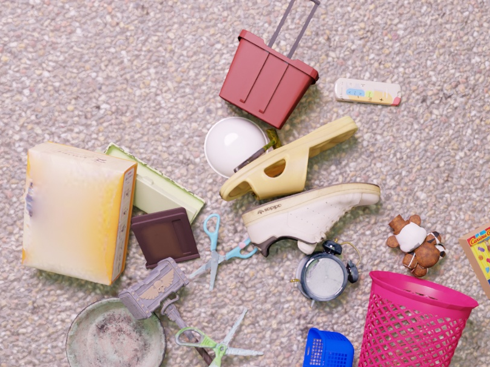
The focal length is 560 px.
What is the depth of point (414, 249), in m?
0.954
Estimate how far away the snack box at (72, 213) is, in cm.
86.1
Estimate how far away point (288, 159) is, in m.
0.898
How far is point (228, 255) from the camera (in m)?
0.938
